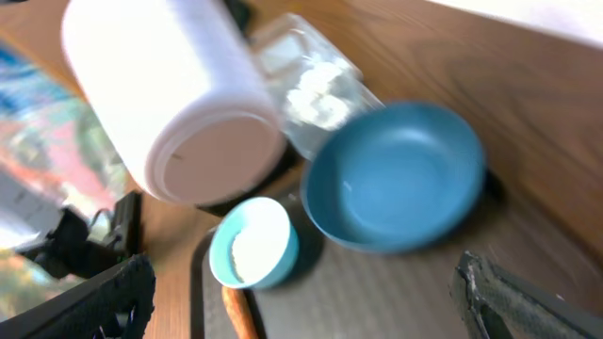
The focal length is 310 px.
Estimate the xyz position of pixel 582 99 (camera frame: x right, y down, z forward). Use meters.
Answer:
(0.310, -0.075, 0.331)

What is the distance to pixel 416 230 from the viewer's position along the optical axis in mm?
333

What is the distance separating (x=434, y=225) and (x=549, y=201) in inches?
4.16

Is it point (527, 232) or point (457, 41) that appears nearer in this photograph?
point (527, 232)

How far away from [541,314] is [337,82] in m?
0.461

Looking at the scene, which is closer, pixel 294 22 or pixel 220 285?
pixel 220 285

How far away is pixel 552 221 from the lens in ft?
0.913

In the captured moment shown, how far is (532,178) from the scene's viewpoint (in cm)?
30.9

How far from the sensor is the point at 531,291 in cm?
6.8

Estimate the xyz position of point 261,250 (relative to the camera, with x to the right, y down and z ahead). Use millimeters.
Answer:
(-50, 111, 413)

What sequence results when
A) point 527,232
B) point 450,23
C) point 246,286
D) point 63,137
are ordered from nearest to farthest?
point 527,232
point 246,286
point 450,23
point 63,137

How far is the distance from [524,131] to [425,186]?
0.409 feet

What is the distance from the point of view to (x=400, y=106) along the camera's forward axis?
15.56 inches

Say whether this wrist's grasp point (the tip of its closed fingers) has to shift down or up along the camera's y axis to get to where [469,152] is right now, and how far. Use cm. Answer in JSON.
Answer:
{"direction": "up", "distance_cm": 5.2}

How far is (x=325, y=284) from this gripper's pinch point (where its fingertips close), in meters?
0.277

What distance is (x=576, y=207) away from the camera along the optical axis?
0.276 m

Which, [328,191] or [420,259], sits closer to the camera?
[420,259]

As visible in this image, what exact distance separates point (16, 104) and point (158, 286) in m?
0.760

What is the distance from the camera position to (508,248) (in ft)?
0.926

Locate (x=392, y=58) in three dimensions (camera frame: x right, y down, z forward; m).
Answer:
(0.165, -0.193, 0.537)

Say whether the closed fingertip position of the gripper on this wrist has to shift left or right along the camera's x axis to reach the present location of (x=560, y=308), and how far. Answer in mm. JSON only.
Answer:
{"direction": "right", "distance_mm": 54}

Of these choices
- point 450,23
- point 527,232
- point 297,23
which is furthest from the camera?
point 297,23

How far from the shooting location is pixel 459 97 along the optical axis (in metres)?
0.415

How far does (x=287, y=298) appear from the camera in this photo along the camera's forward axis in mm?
364

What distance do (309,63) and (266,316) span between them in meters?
0.501

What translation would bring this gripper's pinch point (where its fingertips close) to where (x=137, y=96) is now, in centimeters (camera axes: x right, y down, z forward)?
(-6.0, -6.2, 1.9)

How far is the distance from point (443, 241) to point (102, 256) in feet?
1.718
